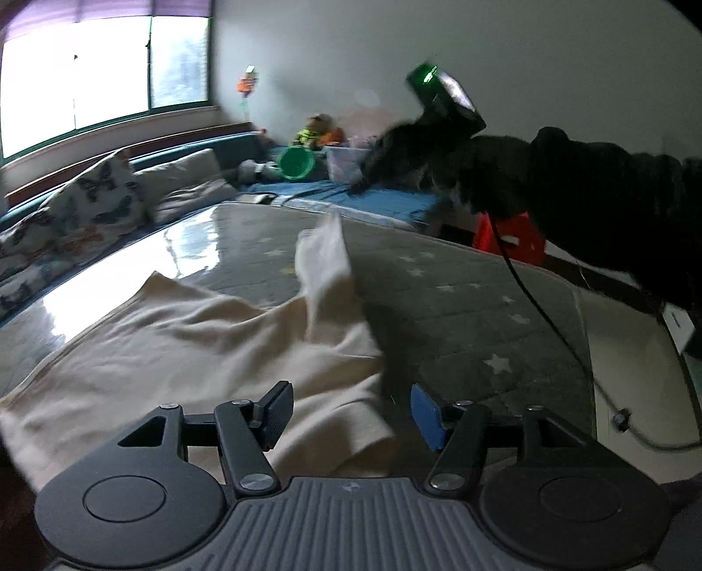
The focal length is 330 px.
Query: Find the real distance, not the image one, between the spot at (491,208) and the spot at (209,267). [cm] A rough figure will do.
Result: They're about 35 centimetres apart.
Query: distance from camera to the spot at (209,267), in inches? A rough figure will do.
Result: Close to 16 inches.
